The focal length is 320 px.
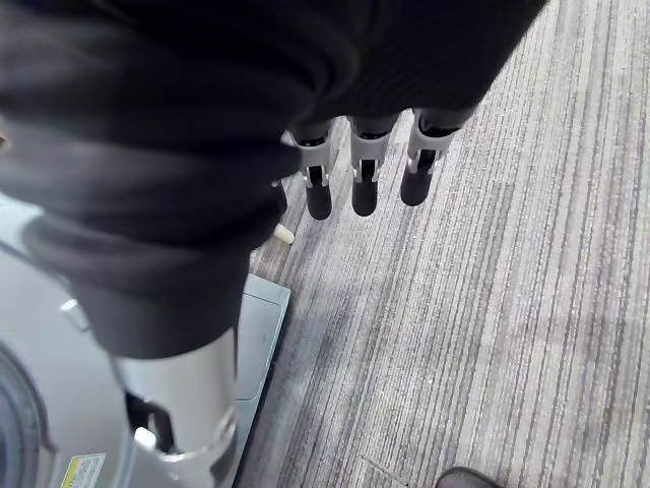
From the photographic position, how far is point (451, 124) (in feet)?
0.379

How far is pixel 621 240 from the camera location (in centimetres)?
34.2

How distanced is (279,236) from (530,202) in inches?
15.42

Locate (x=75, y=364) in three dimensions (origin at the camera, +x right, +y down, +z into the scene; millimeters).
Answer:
(-220, 99, 303)

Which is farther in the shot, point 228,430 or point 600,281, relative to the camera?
point 600,281

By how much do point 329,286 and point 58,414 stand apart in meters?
0.368

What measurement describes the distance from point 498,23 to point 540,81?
1.720ft

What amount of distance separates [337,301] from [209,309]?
45.3 cm

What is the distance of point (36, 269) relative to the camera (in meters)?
0.272

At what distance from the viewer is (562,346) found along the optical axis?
0.340m

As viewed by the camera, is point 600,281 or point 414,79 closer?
point 414,79

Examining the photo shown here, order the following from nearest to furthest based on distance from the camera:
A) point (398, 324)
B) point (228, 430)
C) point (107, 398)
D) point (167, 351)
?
point (167, 351) → point (228, 430) → point (107, 398) → point (398, 324)

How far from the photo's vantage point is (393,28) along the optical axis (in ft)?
0.198

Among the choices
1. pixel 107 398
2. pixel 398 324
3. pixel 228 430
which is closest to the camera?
pixel 228 430

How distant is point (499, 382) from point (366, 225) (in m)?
0.289

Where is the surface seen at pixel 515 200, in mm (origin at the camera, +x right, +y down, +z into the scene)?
(266, -76, 417)

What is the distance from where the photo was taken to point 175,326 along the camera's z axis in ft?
0.209

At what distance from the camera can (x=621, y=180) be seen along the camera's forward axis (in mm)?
358

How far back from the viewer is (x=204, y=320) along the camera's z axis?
66 millimetres

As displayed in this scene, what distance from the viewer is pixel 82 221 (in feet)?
0.176

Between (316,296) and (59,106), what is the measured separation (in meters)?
0.503

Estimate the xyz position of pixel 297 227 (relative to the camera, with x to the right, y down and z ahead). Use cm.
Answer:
(-2.5, -6.4, 63.6)
